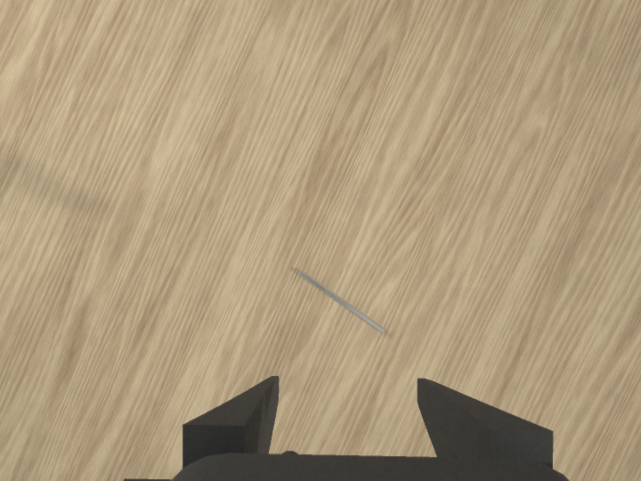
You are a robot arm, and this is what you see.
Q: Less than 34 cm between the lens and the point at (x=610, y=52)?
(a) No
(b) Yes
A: b
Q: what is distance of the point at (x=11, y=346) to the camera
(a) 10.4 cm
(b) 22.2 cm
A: b
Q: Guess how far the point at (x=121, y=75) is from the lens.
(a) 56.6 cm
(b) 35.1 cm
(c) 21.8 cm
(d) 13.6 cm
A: c
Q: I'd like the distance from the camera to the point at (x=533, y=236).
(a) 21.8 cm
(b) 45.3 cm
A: a
